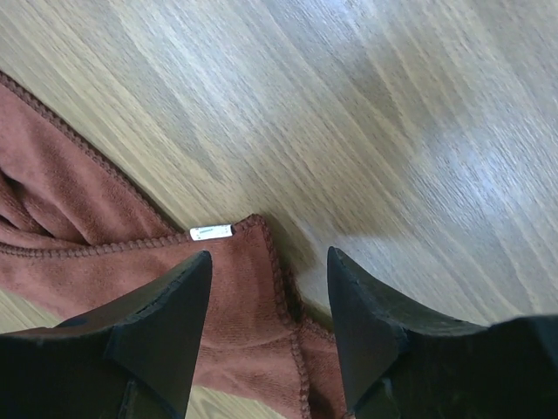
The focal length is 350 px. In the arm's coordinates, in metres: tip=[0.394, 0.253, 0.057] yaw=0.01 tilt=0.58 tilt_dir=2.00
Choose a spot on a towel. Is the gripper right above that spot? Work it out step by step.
Towel: pixel (244, 296)
Where the gripper would land: (280, 238)
Error right in the picture ≈ -0.015 m
Error up in the picture ≈ -0.027 m
Picture right, in the arm's axes = (cos(yaw), sin(yaw)) = (cos(0.01), sin(0.01)) = (1.000, 0.010)
Picture up, in the arm's axes = (-sin(yaw), cos(yaw)) = (-0.010, 1.000)
Move = error right * picture right + error up * picture up = -0.015 * (1.000, 0.010) + (-0.027) * (-0.010, 1.000) = (-0.015, -0.027) m
Goal = tip + move = (0.394, 0.253) + (-0.015, -0.027) = (0.379, 0.226) m
Distance to move = sqrt((-0.015)^2 + (-0.027)^2) = 0.031 m
Lined up (within 0.02 m)? 0.031 >= 0.02, so no
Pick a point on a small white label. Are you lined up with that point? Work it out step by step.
Small white label: pixel (211, 231)
Where the gripper would land: (280, 238)
Error right in the picture ≈ -0.036 m
Error up in the picture ≈ 0.000 m
Picture right, in the arm's axes = (cos(yaw), sin(yaw)) = (cos(0.01), sin(0.01)) = (1.000, 0.010)
Picture up, in the arm's axes = (-sin(yaw), cos(yaw)) = (-0.010, 1.000)
Move = error right * picture right + error up * picture up = -0.036 * (1.000, 0.010) + 0.000 * (-0.010, 1.000) = (-0.036, 0.000) m
Goal = tip + move = (0.394, 0.253) + (-0.036, 0.000) = (0.358, 0.253) m
Distance to move = sqrt((-0.036)^2 + 0.000^2) = 0.036 m
Lined up (within 0.02 m)? 0.036 >= 0.02, so no
